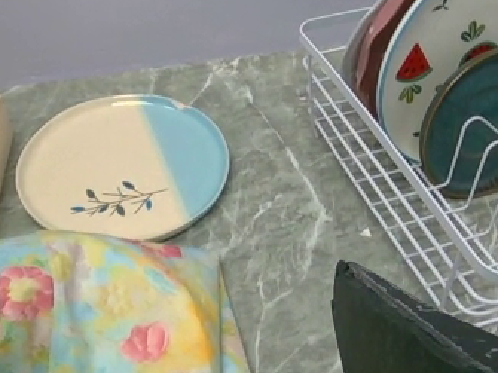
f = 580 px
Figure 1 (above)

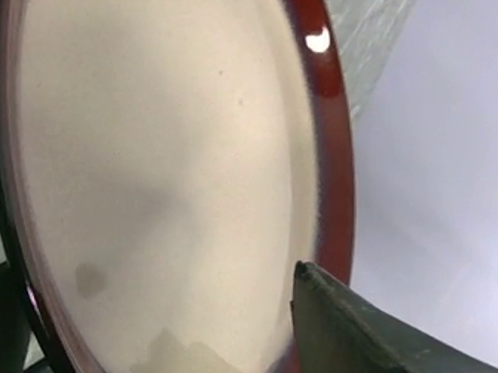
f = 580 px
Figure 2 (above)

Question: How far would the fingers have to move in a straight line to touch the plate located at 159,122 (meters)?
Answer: 0.059 metres

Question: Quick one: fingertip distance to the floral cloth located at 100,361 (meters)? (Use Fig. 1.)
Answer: 0.274 metres

